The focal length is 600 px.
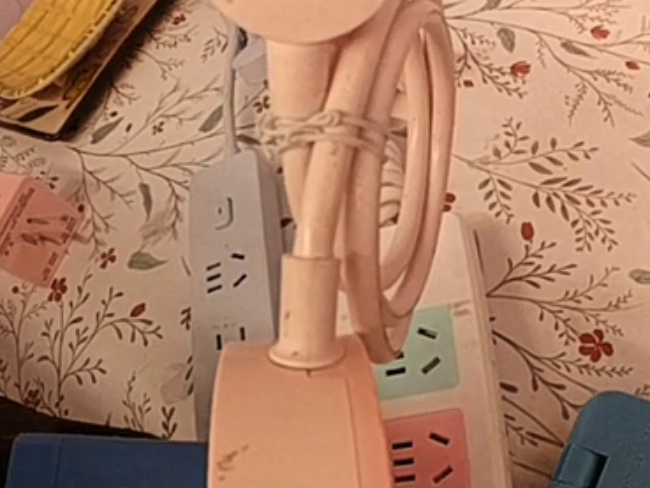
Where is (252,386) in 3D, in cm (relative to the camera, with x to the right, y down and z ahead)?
(-1.2, 2.4, 9.7)

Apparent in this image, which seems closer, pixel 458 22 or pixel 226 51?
pixel 458 22

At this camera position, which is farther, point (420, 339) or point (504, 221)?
point (504, 221)

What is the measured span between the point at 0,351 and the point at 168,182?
0.17 meters

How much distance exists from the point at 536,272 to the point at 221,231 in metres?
0.15

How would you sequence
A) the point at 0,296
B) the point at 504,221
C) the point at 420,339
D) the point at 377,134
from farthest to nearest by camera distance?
the point at 0,296, the point at 504,221, the point at 420,339, the point at 377,134

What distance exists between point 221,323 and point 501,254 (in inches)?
5.18

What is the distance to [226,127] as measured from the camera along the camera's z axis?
0.38 metres

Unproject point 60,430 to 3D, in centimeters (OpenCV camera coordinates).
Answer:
(-7.8, 5.4, 15.9)

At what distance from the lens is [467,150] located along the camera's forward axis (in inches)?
11.72

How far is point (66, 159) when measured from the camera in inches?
17.61

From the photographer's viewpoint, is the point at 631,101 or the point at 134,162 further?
the point at 134,162

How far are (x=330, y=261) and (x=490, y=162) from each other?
0.679 feet

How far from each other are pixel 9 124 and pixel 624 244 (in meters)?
0.49

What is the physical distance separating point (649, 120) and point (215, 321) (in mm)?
232

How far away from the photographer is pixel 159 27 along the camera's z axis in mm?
487

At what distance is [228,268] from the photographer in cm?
28.6

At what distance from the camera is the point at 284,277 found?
104 millimetres

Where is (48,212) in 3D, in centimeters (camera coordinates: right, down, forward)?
(-18.5, -2.3, 37.3)

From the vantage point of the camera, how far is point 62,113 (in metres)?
0.46

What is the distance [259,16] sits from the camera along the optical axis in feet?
0.30

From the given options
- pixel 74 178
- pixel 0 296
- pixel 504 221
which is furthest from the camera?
pixel 74 178

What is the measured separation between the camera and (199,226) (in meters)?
0.31
